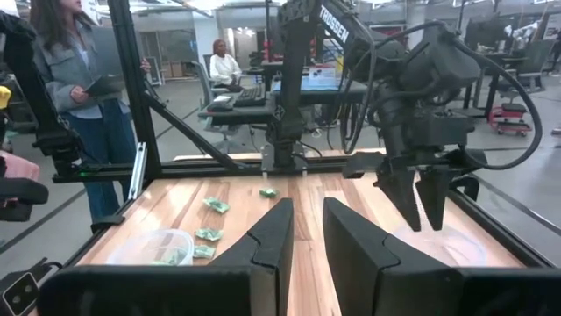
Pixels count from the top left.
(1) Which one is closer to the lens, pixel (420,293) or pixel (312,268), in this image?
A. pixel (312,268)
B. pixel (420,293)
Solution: B. pixel (420,293)
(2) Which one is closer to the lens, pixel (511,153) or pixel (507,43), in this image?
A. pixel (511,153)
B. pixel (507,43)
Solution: A. pixel (511,153)
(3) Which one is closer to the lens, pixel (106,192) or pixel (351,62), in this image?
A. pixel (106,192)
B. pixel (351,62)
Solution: B. pixel (351,62)
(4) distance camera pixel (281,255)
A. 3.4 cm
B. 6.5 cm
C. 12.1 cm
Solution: B. 6.5 cm
